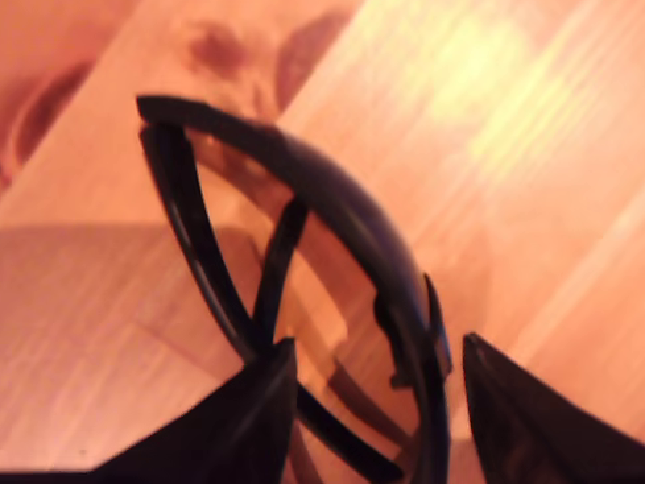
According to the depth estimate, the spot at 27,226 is 0.171 m from the camera.
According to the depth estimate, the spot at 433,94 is 0.164 m from the camera.
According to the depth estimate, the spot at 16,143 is 0.168 m from the camera.
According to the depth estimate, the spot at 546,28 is 0.161 m from the camera.
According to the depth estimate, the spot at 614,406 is 0.175 m from the camera.
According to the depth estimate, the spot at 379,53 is 0.163 m from the camera.
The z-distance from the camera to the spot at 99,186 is 0.169 m.
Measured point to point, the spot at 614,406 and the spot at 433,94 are 0.107 m apart.
